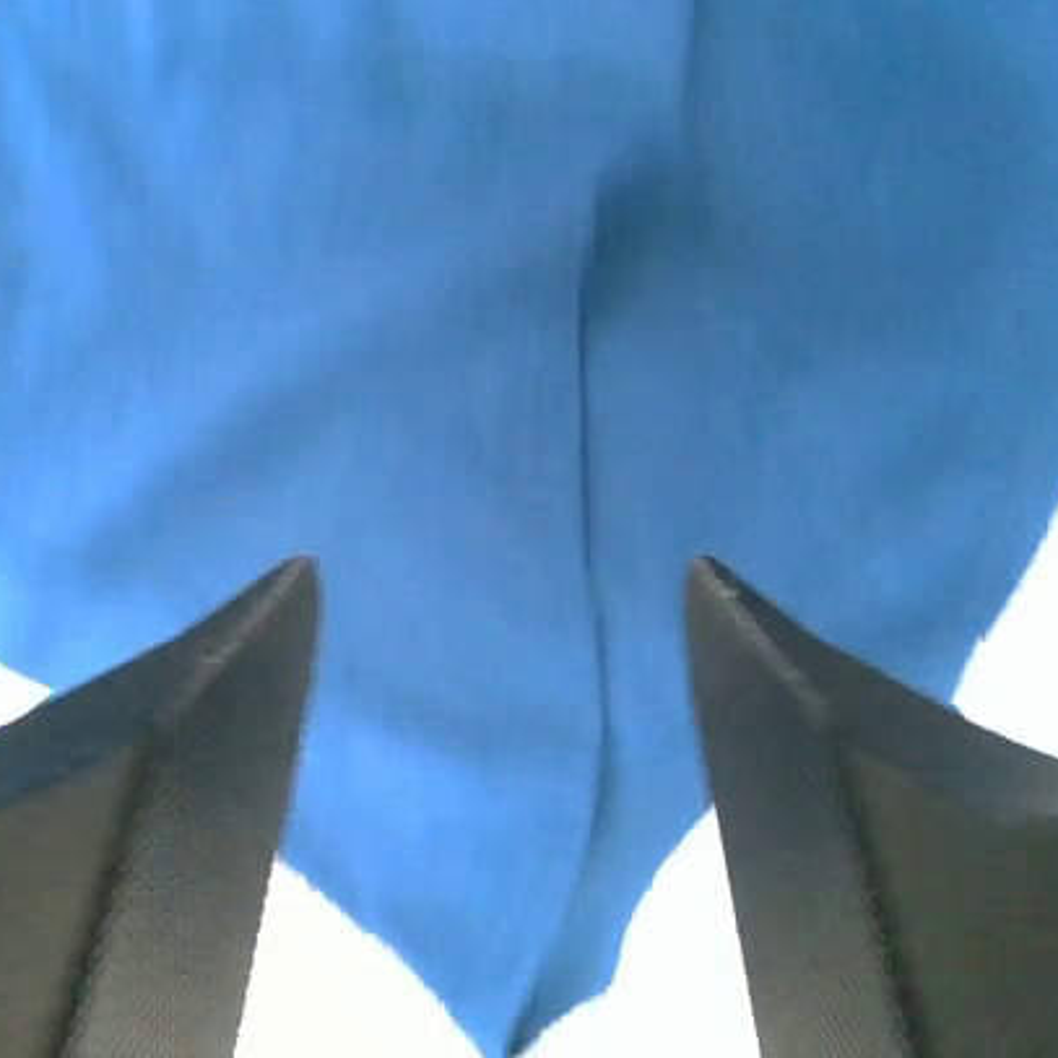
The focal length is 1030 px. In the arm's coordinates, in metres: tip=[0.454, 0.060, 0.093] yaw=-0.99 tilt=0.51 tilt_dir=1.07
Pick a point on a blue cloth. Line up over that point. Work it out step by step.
Blue cloth: at (521, 211)
Where the gripper would land: (593, 396)
Error right in the image ≈ -0.014 m
Error up in the image ≈ 0.038 m
Image right, in the arm's axes = (cos(yaw), sin(yaw)) = (cos(-0.99), sin(-0.99)) = (0.549, -0.836)
Image up, in the arm's axes = (-sin(yaw), cos(yaw)) = (0.836, 0.549)
Move = error right · image right + error up · image up = -0.014 · (0.549, -0.836) + 0.038 · (0.836, 0.549) = (0.024, 0.033) m
New position = tip + move = (0.454, 0.060) + (0.024, 0.033) = (0.478, 0.093) m
Length of the move = √(0.024² + 0.033²) = 0.041 m
Lined up already (within 0.02 m)? 0.041 ≥ 0.02, so no
